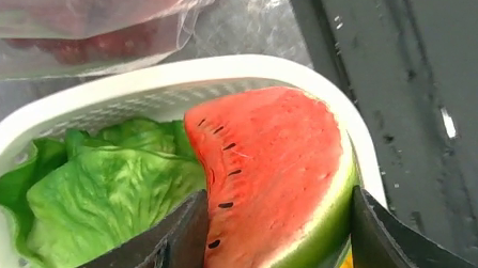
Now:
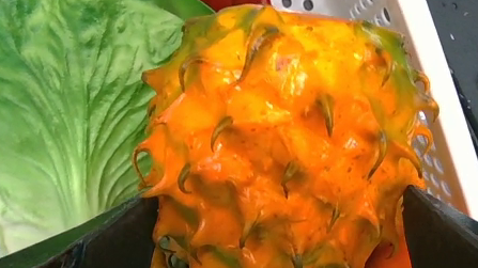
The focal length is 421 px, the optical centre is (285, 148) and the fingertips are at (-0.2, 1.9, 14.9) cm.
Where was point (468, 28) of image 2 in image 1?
[408, 182]
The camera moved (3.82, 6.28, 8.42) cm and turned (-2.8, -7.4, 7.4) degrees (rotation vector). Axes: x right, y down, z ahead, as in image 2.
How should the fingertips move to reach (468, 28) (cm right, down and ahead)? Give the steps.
In image 1: (408, 182)
Lens distortion: small
Without the rotation = (408, 182) rotated by (2.8, 7.4, -7.4) degrees = (471, 142)
Disparity in y = 142 - 28 = 114 px
Pixels from centre = 142 - 148 = -6 px
Depth = (focal length · move down - pixels from centre · move ahead) / disparity = (421 · 6.28 - (-6) · 8.42) / 114 = (2643.88 - (-50.52)) / 114 = 2694.4 / 114 = 23.6 cm
Right of the camera ≈ 10.4 cm
Down from the camera ≈ -6.8 cm
Offset = (right, down, depth) - fingertips = (10.4, -6.8, 23.6) - (-0.2, 1.9, 14.9) = (10.6, -8.7, 8.7) cm
If I closed now, would that point be between the fingertips? no
